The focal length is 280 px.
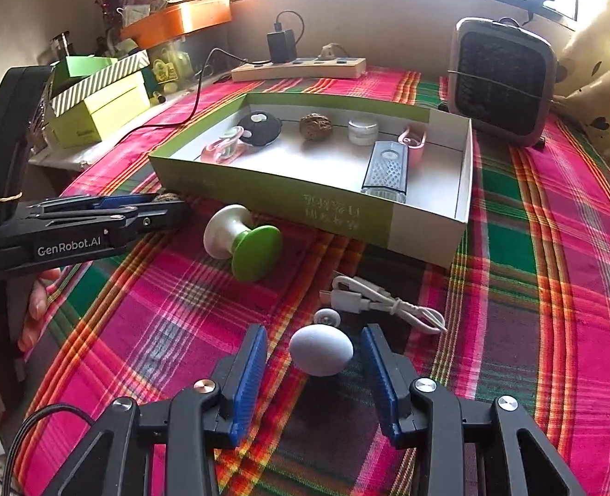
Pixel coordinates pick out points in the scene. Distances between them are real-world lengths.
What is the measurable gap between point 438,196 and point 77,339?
0.883 feet

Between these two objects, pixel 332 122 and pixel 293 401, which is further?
pixel 332 122

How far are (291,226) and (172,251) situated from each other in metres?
0.083

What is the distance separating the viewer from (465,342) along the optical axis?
11.5 centimetres

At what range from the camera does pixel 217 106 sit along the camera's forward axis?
0.380 metres

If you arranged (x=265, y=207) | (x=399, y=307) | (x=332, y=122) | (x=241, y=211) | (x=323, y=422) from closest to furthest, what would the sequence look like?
(x=323, y=422)
(x=399, y=307)
(x=241, y=211)
(x=265, y=207)
(x=332, y=122)

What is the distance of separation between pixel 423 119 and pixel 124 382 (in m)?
0.293

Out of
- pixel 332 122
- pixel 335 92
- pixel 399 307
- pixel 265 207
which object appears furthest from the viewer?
pixel 335 92

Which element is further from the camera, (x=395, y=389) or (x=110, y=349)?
(x=110, y=349)

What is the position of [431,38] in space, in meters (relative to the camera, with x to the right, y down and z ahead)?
(0.244, -0.418, 0.407)

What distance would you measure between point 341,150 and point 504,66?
7.68 inches

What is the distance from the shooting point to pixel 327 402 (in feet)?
0.352

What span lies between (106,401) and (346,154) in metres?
0.246

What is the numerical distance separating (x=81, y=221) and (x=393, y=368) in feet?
0.476

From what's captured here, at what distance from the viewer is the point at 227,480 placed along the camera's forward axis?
3.37 inches

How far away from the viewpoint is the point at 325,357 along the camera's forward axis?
0.103 m

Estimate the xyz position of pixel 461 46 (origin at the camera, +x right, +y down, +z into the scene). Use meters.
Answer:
(0.156, -0.208, 0.202)

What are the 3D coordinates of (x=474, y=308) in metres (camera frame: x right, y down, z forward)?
(0.088, 0.031, 0.126)

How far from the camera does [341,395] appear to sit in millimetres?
109

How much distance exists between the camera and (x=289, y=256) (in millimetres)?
164

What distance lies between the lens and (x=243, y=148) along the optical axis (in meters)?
0.250

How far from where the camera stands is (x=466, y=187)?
143mm

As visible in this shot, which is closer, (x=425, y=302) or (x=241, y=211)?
(x=425, y=302)
